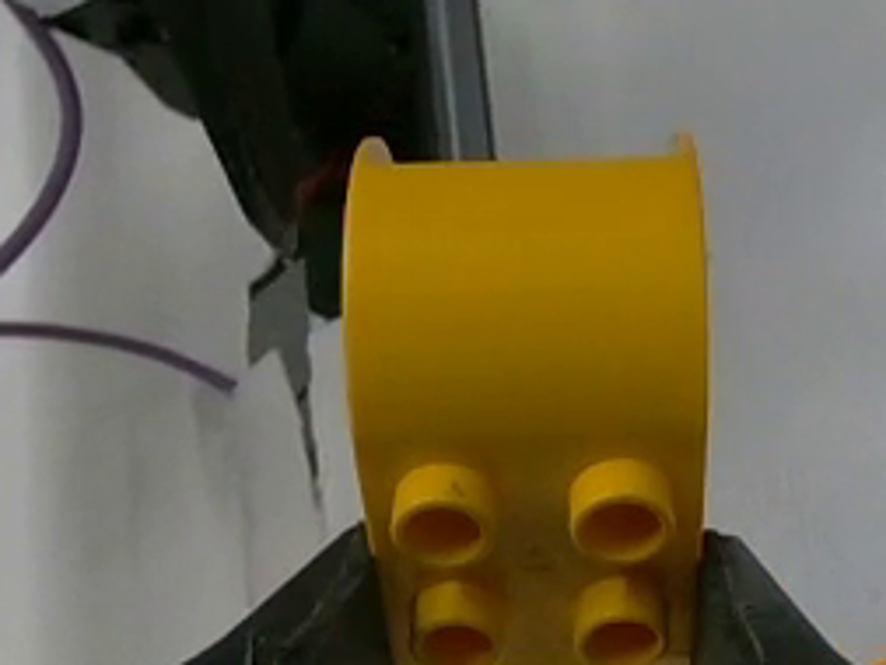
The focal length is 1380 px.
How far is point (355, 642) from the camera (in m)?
0.121
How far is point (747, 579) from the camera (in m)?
0.125
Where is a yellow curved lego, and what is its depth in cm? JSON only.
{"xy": [530, 365], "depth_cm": 12.0}
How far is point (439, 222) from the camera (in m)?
0.122
